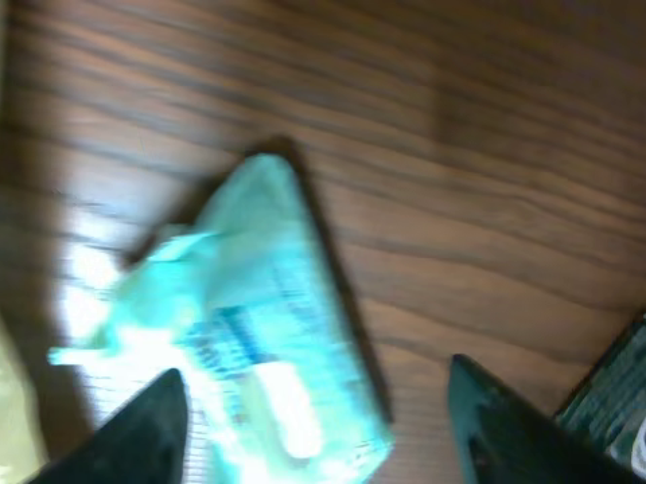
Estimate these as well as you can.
Shift needed to aim at the wipes pack at pixel (226, 297), excluding any forward motion?
Answer: 0.022 m to the left; 0.005 m up.
How far is the wipes pack at pixel (226, 297) in front of your fingers, counting only the gripper's forward direction?
Answer: 0.034 m.
